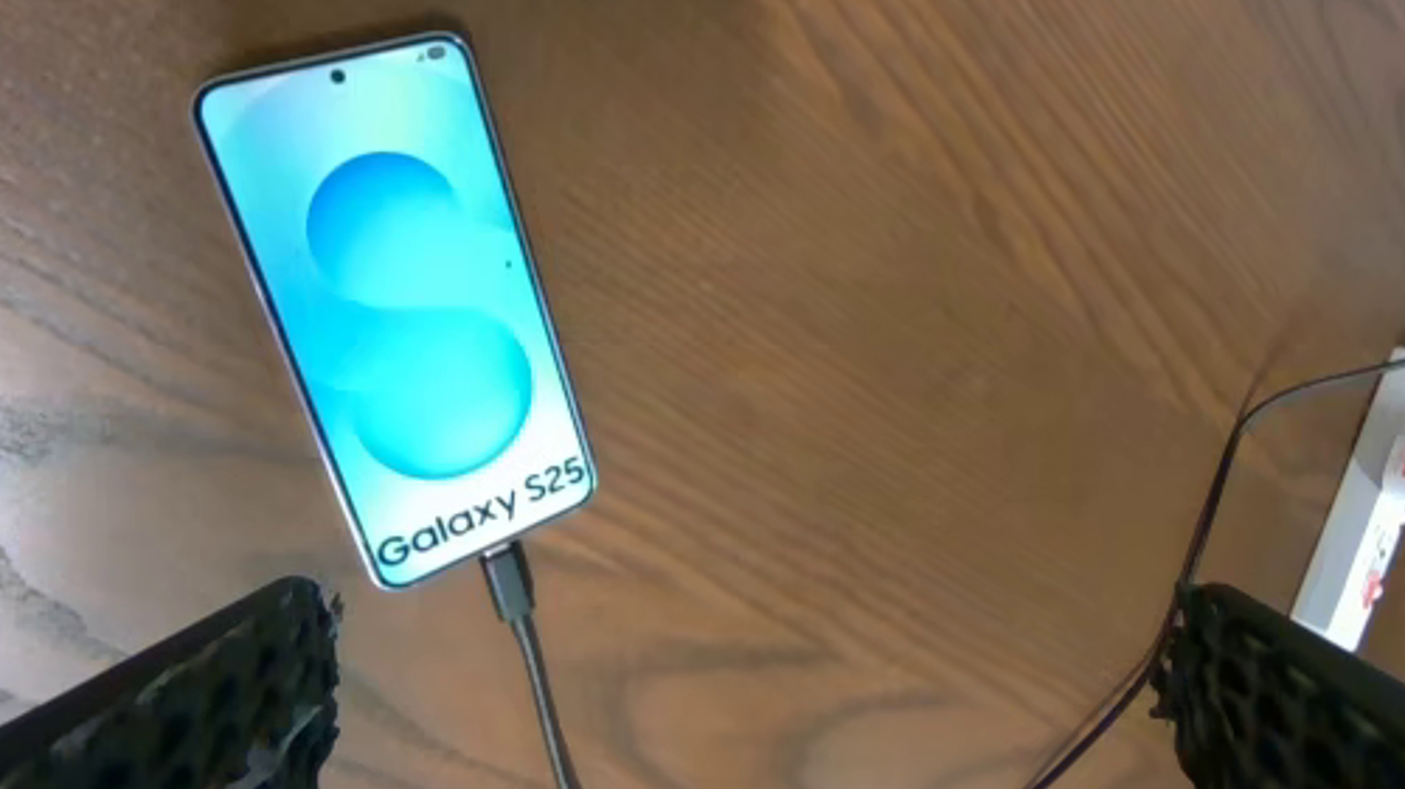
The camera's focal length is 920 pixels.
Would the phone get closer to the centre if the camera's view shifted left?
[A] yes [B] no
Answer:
[A]
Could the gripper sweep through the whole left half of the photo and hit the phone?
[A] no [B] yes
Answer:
[B]
